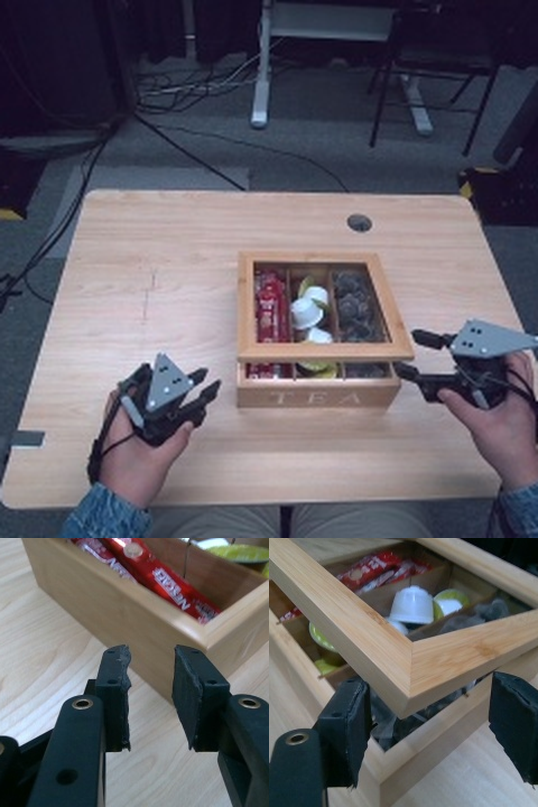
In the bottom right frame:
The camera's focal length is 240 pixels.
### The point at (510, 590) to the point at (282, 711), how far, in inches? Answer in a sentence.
The 3D distance between the point at (510, 590) and the point at (282, 711) comes to 10.1 in.

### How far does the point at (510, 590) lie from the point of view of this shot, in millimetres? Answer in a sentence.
The point at (510, 590) appears at a camera distance of 253 mm.

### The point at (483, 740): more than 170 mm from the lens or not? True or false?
True.

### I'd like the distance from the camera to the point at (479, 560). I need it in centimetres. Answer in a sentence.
Looking through the camera, the point at (479, 560) is about 28.6 cm away.

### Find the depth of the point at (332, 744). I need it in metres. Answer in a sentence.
The point at (332, 744) has a depth from the camera of 0.068 m.

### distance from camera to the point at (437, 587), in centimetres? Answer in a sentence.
Looking through the camera, the point at (437, 587) is about 29.6 cm away.

